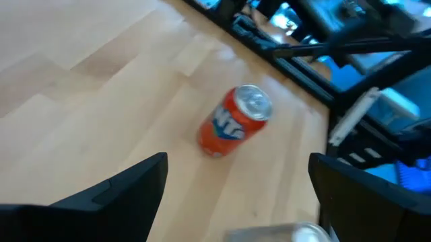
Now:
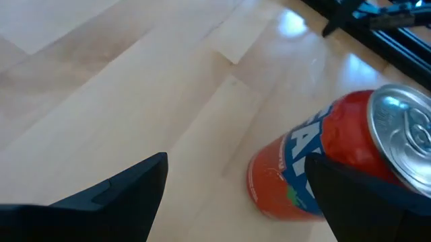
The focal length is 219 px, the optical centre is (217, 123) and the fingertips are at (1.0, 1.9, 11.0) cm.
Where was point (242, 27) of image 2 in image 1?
[193, 54]
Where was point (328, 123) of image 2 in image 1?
[226, 104]
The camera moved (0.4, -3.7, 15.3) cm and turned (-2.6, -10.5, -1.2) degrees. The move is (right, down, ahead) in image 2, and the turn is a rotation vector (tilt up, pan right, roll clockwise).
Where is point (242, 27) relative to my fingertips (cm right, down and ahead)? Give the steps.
Match in image 1: (193, 54)
Lens distortion: small
Without the rotation = (193, 54) rotated by (2.6, 10.5, 1.2) degrees = (235, 43)
Disparity in y = 43 - 27 = 16 px
Pixels from centre = 43 - 123 = -80 px
Depth = (focal length * move down - pixels from centre * move ahead) / disparity = (219 * (-3.7) - (-80) * 15.3) / 16 = (-810.3 - (-1224)) / 16 = 413.7 / 16 = 25.9 cm
Right of the camera = (x - centre x) * depth / focal length = (242 - 217) * 25.9 / 219 = 3.0 cm
Down from the camera = (y - centre y) * depth / focal length = (27 - 123) * 25.9 / 219 = -11.4 cm
From the fingertips = (right, down, depth) - fingertips = (3.0, -11.4, 25.9) - (1.0, 1.9, 11.0) = (2.0, -13.3, 14.9) cm
Would closing now pinch that exact spot? no
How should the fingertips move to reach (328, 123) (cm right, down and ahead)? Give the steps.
Match in image 1: (226, 104)
Lens distortion: small
Without the rotation = (226, 104) rotated by (2.6, 10.5, 1.2) degrees = (268, 94)
Disparity in x = 268 - 328 = -60 px
Pixels from centre = 268 - 217 = 51 px
Depth = (focal length * move right - pixels from centre * move ahead) / disparity = (219 * 0.4 - 51 * 15.3) / (-60) = (87.6 - 780.3) / (-60) = -692.7 / (-60) = 11.5 cm
Right of the camera = (x - centre x) * depth / focal length = (328 - 217) * 11.5 / 219 = 5.8 cm
Down from the camera = (y - centre y) * depth / focal length = (123 - 123) * 11.5 / 219 = 0.0 cm
From the fingertips = (right, down, depth) - fingertips = (5.8, 0.0, 11.5) - (1.0, 1.9, 11.0) = (4.8, -1.9, 0.5) cm
Would closing now pinch that exact spot? maybe
